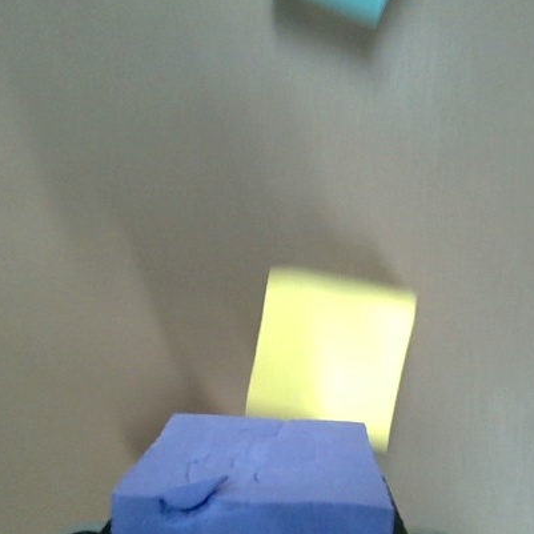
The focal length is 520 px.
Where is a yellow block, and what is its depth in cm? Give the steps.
Location: (333, 340)
Opposite edges: (259, 342), (401, 372)
Size in pixels = √((401 − 259)² + (372 − 342)²) = 145 px
Real size ≈ 6.2 cm
Distance from the camera = focal length × real size / size in pixels = 520 × 6.2 / 145 = 22.2 cm
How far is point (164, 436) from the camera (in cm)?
13.8
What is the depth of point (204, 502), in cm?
11.0
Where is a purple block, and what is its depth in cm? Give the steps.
Location: (253, 525)
Opposite edges: (112, 524), (392, 524)
Size in pixels = 392 − 112 = 280 px
Real size ≈ 6.0 cm
Distance from the camera = focal length × real size / size in pixels = 520 × 6.0 / 280 = 11.1 cm
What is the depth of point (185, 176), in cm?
28.2
